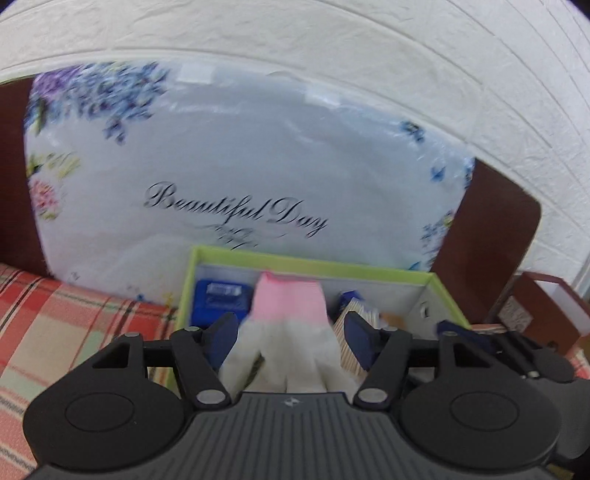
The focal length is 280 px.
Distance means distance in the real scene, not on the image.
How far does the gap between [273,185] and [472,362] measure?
20.7 centimetres

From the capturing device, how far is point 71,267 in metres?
0.256

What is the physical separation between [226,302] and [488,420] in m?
0.231

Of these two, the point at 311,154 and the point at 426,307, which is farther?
the point at 426,307

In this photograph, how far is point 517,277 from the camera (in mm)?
389

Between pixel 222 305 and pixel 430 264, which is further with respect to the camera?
pixel 430 264

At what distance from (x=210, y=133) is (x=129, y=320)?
0.691 ft

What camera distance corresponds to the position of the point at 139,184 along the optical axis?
21.9 centimetres

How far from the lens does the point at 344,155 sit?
0.759 feet

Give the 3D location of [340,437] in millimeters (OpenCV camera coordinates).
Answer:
(10, 39, 47)

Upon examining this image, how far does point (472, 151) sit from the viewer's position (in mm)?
262

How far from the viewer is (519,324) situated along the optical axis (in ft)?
1.186

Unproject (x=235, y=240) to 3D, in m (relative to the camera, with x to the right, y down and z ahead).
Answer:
(-0.054, -0.010, 0.265)

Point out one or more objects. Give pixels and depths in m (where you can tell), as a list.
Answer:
- brown box (546, 310)
- blue box (221, 299): 0.248 m
- lime-green box (313, 264): 0.275 m
- pink cuff (289, 299)

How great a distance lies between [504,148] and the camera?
0.261m

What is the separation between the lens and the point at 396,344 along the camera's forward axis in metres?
0.088

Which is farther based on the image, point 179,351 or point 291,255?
point 291,255

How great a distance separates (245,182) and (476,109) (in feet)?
0.907
